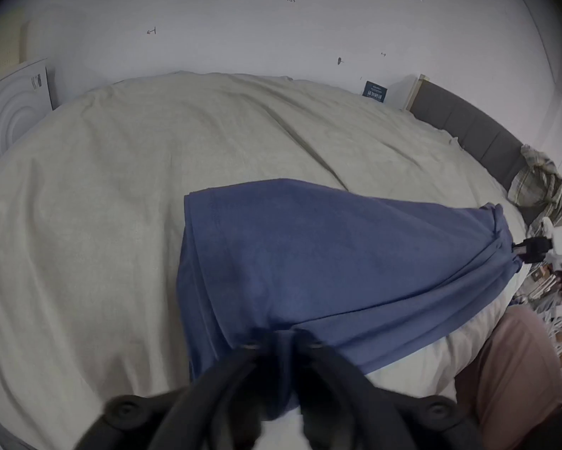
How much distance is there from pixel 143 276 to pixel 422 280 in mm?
224

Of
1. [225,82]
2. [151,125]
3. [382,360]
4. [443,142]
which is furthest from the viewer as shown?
[443,142]

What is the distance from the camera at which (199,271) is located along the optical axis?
0.12 meters

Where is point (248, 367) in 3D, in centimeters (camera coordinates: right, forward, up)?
(-1.2, 6.4, -5.4)

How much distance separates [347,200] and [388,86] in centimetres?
136.2

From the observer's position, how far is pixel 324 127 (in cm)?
34.6

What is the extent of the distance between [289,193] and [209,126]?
187 millimetres

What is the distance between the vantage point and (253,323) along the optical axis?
108mm

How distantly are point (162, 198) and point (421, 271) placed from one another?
24.2cm

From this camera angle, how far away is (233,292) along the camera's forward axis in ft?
0.38

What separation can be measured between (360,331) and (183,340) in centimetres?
11.4

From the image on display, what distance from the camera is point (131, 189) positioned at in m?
0.16

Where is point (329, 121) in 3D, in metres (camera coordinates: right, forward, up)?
(0.099, 0.380, 0.215)

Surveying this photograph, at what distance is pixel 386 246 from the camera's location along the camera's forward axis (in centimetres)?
15.6

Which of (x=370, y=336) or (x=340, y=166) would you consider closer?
(x=370, y=336)

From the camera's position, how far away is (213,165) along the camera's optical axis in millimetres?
203

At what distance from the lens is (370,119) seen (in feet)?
1.69

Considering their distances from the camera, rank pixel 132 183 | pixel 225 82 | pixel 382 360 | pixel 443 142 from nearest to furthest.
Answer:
1. pixel 382 360
2. pixel 132 183
3. pixel 225 82
4. pixel 443 142

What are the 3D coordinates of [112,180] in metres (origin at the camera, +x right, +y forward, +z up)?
(-0.177, 0.164, 0.051)

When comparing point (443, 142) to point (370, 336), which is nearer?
point (370, 336)

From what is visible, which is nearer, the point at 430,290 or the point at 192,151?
the point at 430,290

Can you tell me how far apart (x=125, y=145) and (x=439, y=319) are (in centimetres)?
40.2

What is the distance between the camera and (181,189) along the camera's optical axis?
0.567 ft
